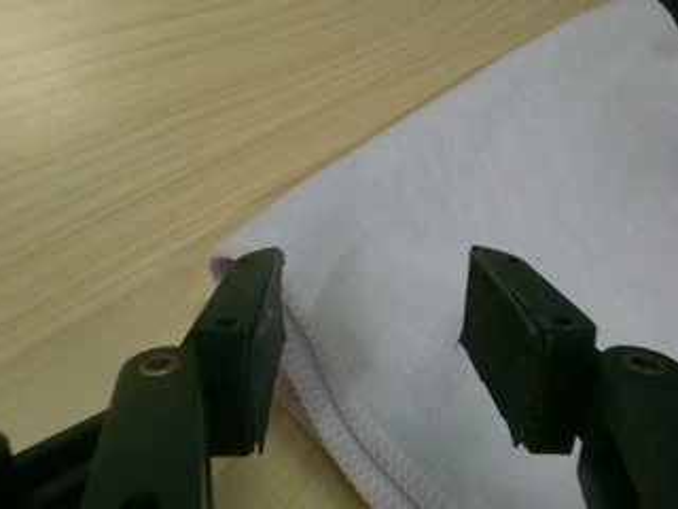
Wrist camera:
Prompt: how far away is the spot at pixel (657, 90) from the camera in this shot
Reply in plain English.
Response: That's 28.1 centimeters.

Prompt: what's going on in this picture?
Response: a black two-fingered gripper is open over a pale folded cloth lying on a light wood-grain surface.

Prompt: Which sits closer to the camera, the spot at pixel (325, 68) or the spot at pixel (225, 463), in this frame? Reply in plain English.
Response: The spot at pixel (225, 463) is in front.

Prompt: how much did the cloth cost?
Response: i can't tell its price from a photo.

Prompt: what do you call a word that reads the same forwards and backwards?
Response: a palindrome

